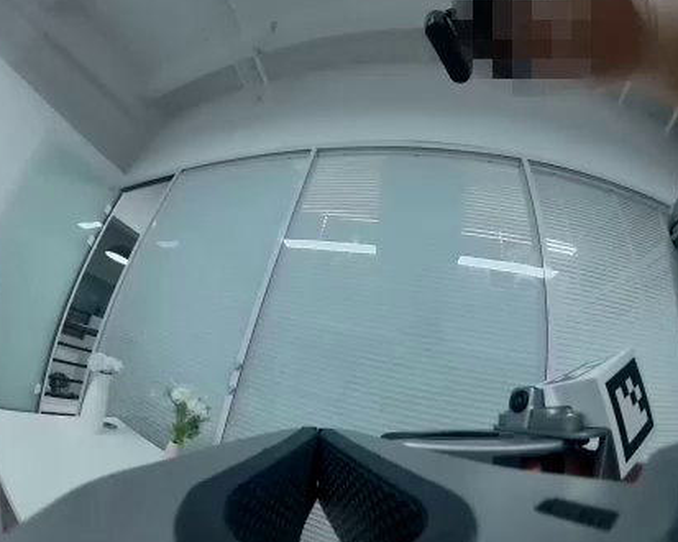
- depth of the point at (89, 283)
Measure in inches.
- From where the picture was taken, the point at (89, 283) is about 76.1 inches away.
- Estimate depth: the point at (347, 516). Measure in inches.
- Looking through the camera, the point at (347, 516) is about 2.6 inches away.
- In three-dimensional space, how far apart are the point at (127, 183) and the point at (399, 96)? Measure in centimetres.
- Taking depth into account, the point at (127, 183) and the point at (399, 96) are 247.2 centimetres apart.
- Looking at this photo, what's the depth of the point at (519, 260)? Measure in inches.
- The point at (519, 260) has a depth from the camera of 34.1 inches.
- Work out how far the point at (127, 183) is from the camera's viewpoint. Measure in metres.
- Looking through the camera, the point at (127, 183) is about 1.914 metres away.
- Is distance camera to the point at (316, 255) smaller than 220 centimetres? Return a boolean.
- true
